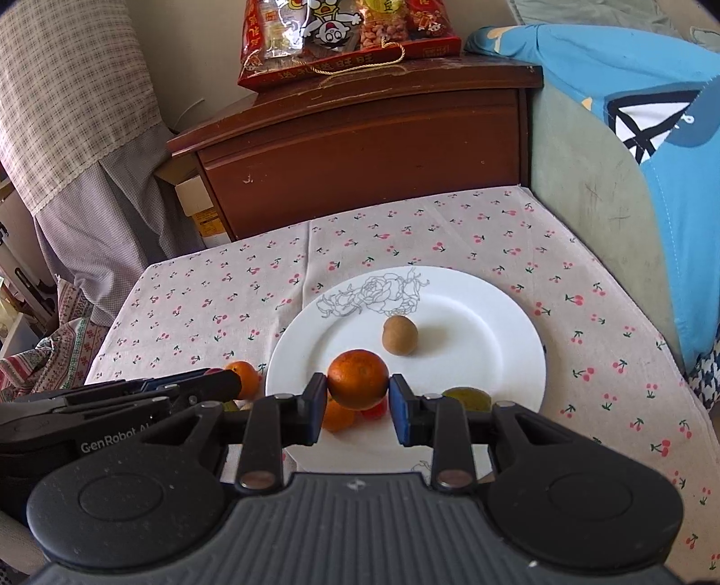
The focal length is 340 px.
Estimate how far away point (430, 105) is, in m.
0.342
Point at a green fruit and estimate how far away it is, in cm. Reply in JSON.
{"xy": [476, 401], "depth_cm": 18.2}
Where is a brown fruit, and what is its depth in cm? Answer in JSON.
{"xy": [398, 330], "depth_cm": 23.8}
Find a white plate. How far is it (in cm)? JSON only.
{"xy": [478, 340], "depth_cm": 24.2}
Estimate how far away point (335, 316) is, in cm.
28.7
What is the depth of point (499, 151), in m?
0.377
